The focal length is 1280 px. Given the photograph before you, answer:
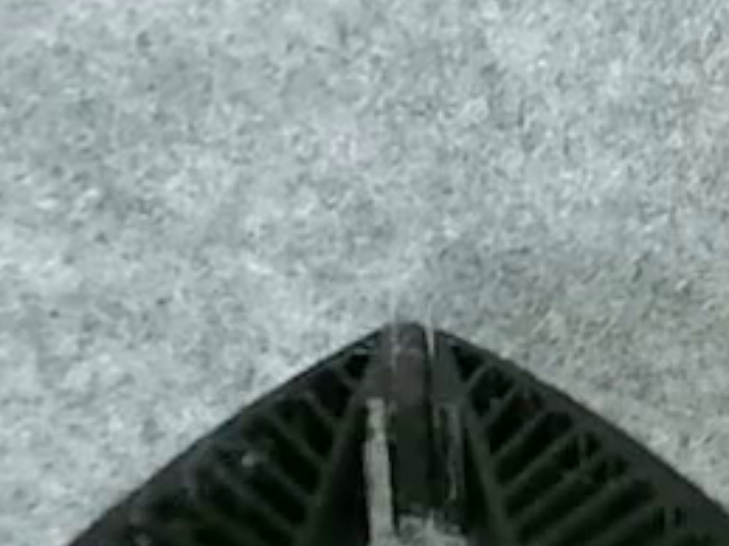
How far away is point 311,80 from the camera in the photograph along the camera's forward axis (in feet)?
0.462

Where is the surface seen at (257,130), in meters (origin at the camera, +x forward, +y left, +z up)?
(0.141, 0.012, 0.016)

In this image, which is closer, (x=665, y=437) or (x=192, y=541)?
(x=192, y=541)

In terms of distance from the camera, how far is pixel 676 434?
150mm

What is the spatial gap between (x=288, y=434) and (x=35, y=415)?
0.124 feet

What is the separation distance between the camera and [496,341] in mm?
147

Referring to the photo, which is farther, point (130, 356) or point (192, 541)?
point (130, 356)

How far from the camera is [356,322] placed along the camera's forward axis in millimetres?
145

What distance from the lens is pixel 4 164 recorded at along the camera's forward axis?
0.138m

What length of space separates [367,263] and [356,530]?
35mm

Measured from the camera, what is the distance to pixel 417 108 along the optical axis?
14.3cm

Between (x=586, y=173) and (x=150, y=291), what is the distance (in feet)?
0.166

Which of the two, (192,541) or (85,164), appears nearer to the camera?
(192,541)

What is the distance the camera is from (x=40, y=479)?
142mm

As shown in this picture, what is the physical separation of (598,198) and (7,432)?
0.069 m

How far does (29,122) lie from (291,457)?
0.049 meters

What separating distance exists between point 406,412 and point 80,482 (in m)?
0.040

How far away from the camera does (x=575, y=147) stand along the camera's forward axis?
0.477 feet

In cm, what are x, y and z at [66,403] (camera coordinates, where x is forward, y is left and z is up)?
(14.1, 3.1, -1.4)

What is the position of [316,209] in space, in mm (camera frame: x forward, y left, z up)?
(143, 5, 7)

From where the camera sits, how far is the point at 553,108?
0.474ft
